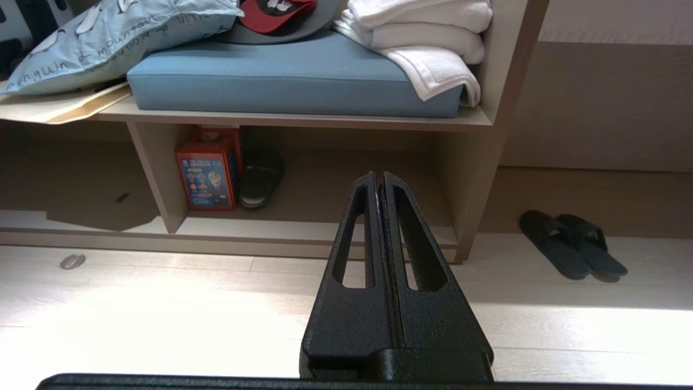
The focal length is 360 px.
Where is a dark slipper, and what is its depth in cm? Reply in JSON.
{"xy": [544, 231], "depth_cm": 104.1}
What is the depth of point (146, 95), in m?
0.75
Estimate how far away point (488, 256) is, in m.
1.01
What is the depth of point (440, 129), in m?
0.76
